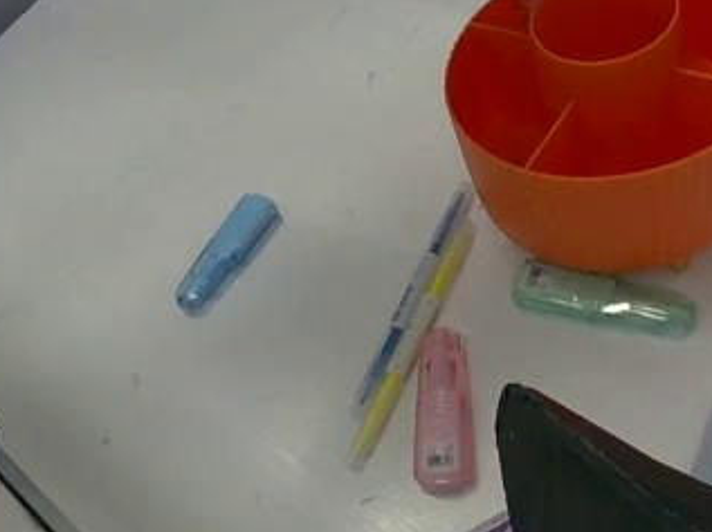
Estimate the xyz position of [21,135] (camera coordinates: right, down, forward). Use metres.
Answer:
(-0.262, -0.102, 0.672)

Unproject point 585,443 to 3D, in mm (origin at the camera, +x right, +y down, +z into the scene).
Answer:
(29, 23, 115)

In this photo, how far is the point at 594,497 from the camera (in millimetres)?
105

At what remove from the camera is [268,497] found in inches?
17.41

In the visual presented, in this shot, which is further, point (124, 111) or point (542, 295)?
point (124, 111)

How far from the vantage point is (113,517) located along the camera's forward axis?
0.46m

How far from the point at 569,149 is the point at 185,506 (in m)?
0.26

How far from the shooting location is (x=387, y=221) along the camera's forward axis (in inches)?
20.42

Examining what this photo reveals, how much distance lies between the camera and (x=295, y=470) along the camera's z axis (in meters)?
0.45

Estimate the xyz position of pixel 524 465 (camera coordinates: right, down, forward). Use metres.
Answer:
(0.025, 0.030, 0.134)

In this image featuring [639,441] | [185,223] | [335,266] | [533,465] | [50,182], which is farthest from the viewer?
[50,182]

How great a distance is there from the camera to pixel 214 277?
523 mm

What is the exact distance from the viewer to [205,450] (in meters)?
0.47

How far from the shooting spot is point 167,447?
476 mm

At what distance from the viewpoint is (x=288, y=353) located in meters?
0.49

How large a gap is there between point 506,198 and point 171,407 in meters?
0.22

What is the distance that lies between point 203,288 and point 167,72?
0.22 meters

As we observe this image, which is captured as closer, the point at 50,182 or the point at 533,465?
the point at 533,465

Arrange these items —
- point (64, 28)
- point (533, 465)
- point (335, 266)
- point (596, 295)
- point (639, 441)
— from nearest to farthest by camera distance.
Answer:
point (533, 465) → point (639, 441) → point (596, 295) → point (335, 266) → point (64, 28)

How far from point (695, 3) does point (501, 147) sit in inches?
4.43

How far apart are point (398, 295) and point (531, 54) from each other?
5.58 inches

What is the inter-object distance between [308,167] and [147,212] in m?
0.12

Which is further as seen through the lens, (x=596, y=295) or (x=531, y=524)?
(x=596, y=295)
